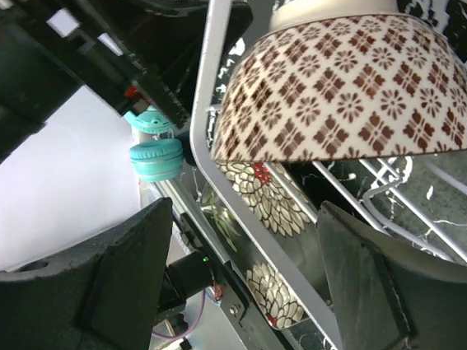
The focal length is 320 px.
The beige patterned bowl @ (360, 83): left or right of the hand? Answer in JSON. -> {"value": "right"}
